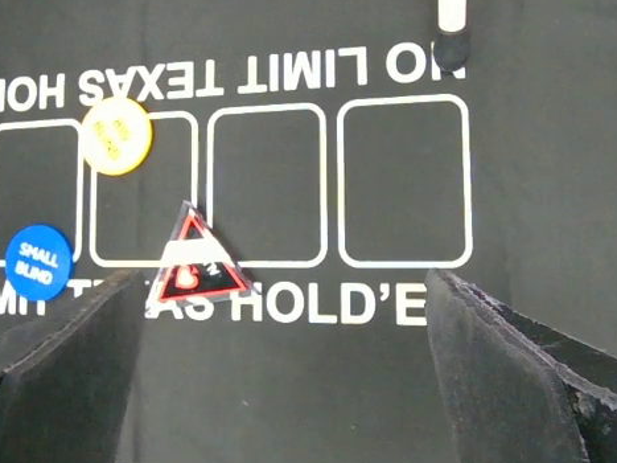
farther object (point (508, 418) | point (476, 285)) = point (476, 285)
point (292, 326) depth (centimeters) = 33
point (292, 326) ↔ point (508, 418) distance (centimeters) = 24
